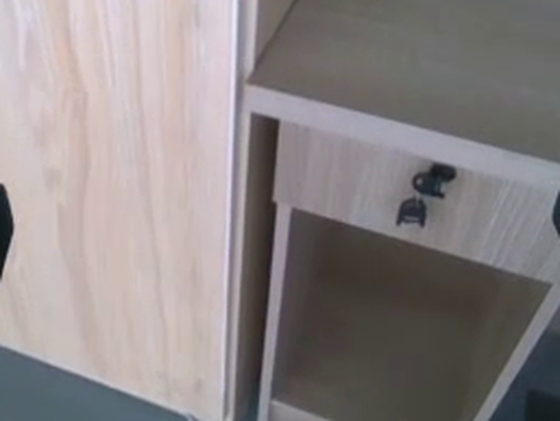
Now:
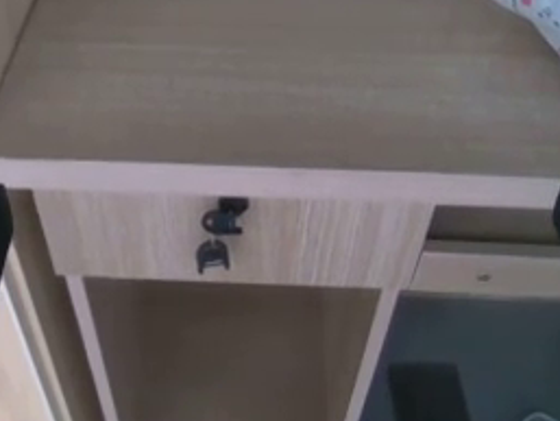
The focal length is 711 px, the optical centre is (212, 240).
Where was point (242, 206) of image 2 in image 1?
[450, 175]
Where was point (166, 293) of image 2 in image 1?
[337, 265]
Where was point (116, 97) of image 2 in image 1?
[366, 63]
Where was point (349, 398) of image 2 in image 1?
[490, 390]
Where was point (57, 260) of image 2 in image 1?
[278, 187]
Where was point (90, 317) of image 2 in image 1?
[285, 248]
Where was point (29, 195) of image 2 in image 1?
[275, 124]
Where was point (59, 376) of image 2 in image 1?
[243, 294]
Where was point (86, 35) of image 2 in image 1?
[350, 11]
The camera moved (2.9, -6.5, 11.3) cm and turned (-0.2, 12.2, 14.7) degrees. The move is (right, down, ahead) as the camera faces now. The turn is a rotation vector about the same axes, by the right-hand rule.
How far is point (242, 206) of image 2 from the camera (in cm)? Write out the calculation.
Match in image 1: (450, 175)
Lens distortion: small
With the camera's turn undone = (450, 175) rotated by (0.2, -12.2, -14.7) degrees = (269, 138)
Parallax in y = 138 − 206 = -68 px
Pixels from centre = 138 − 240 = -102 px
Depth = (focal length × move down − pixels from centre × move ahead) / parallax = (711 × (-6.5) − (-102) × 11.3) / (-68) = (-4621.5 − (-1152.6)) / (-68) = -3468.9 / (-68) = 51.0 cm
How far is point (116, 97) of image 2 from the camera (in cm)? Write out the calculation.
Match in image 1: (366, 63)
Lens distortion: small
With the camera's turn undone = (366, 63) rotated by (0.2, -12.2, -14.7) degrees = (165, 50)
Parallax in x = 165 − 116 = 49 px
Pixels from centre = 165 − 212 = -47 px
Depth = (focal length × move right − pixels from centre × move ahead) / parallax = (711 × 2.9 − (-47) × 11.3) / 49 = (2061.9 − (-531.1)) / 49 = 2593 / 49 = 52.9 cm
